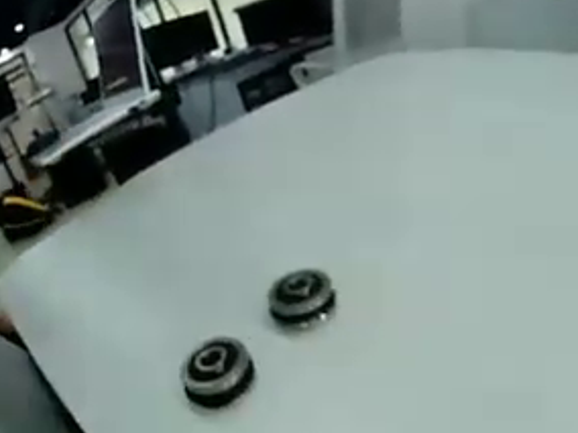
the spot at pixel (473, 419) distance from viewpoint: 17.0 centimetres
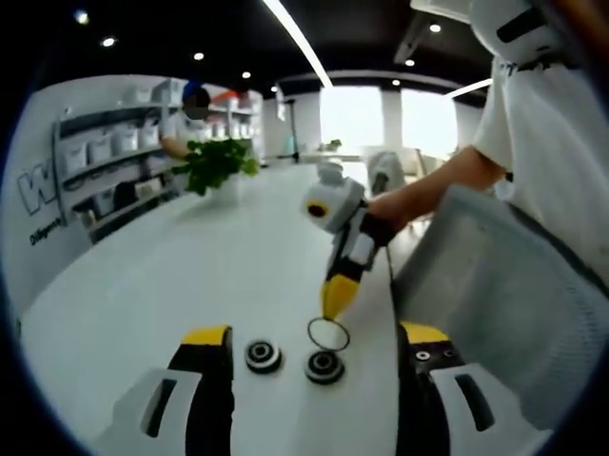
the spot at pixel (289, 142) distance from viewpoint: 207.7 centimetres
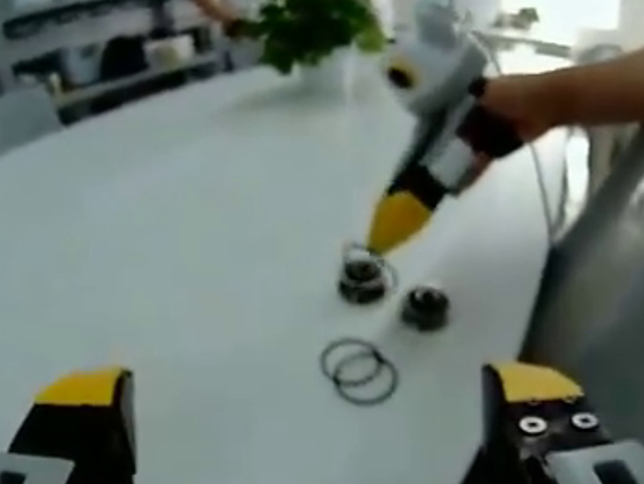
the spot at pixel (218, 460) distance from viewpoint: 21.8 centimetres
